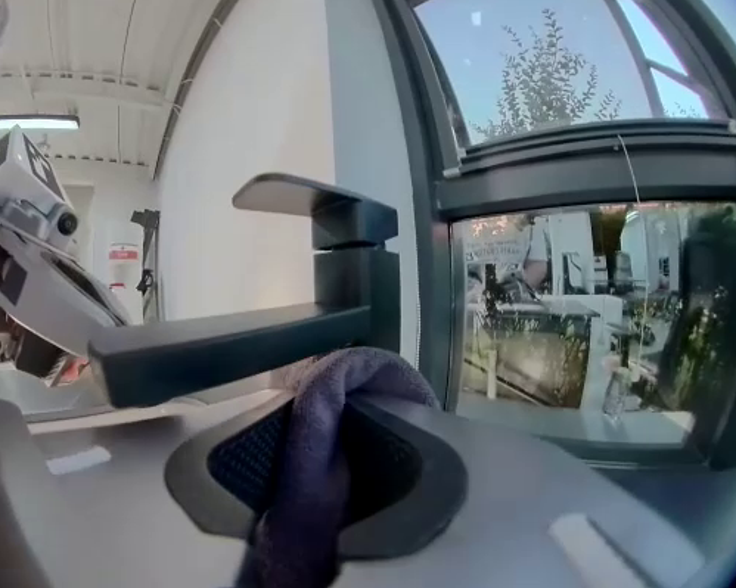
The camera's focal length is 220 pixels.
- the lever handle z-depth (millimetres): 117
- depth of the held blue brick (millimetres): can't see any held blue brick
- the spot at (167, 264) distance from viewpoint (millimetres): 1208
